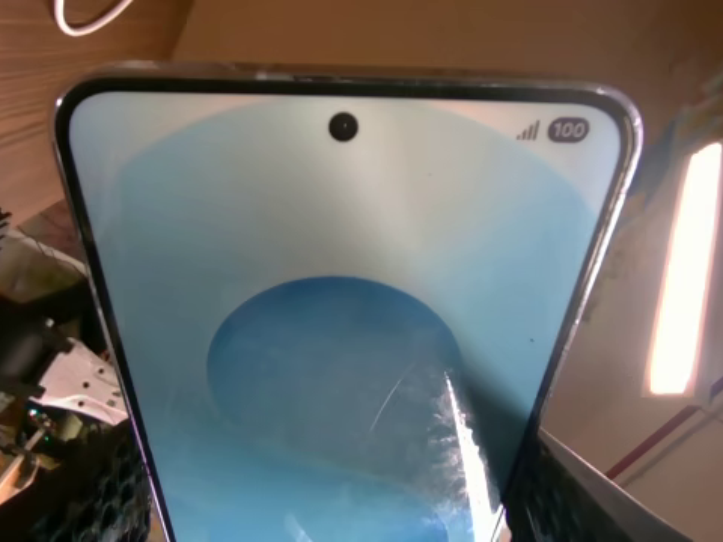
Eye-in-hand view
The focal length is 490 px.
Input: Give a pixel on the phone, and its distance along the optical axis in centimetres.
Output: x=332, y=331, 7.7 cm
